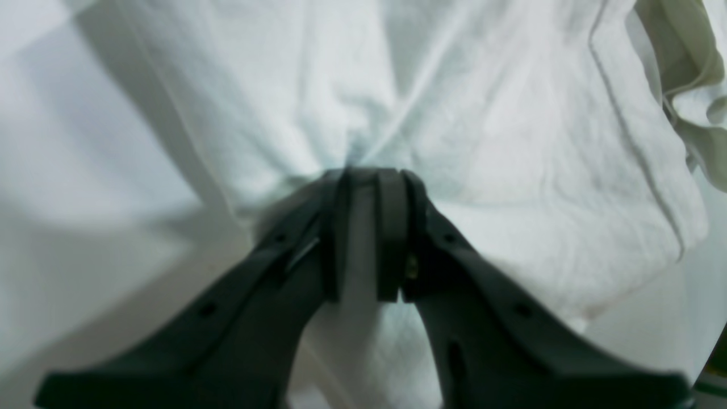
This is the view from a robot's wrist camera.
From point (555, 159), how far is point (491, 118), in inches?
About 1.6 in

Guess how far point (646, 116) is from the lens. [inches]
About 6.1 in

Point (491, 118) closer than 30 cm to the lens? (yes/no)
Yes

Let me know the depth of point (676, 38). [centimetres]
About 17.9 cm

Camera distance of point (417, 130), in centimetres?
About 13.1 cm

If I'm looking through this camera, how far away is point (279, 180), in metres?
About 0.109 m

